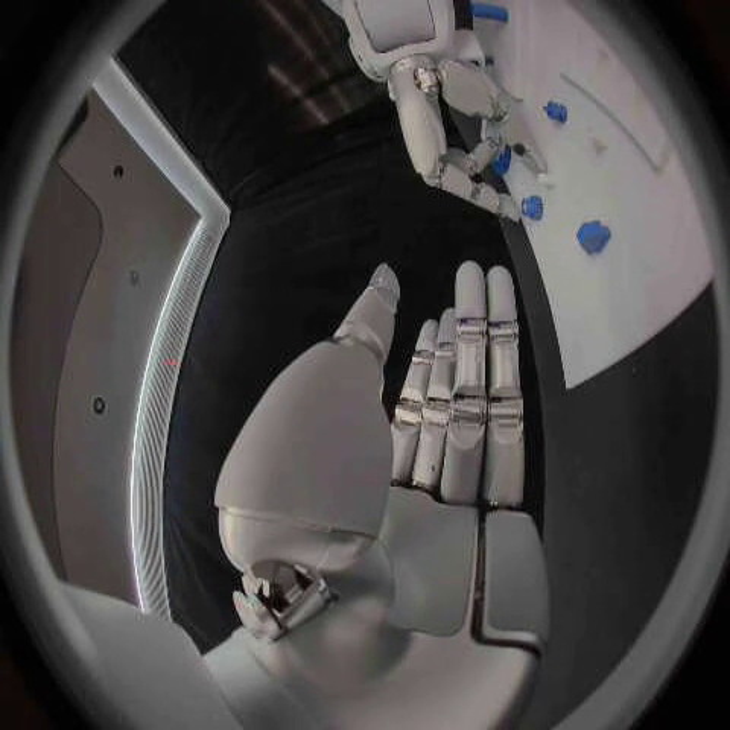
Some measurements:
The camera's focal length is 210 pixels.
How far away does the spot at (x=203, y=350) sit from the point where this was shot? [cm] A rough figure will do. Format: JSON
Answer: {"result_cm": 90}
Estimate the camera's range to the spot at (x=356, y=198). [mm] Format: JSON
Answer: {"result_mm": 978}
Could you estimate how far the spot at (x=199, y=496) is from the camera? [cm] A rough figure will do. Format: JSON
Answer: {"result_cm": 68}
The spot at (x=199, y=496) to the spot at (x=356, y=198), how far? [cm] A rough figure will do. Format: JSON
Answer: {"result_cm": 142}
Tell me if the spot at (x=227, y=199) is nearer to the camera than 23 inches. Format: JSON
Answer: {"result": false}
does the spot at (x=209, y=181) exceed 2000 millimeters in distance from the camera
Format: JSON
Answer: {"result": false}
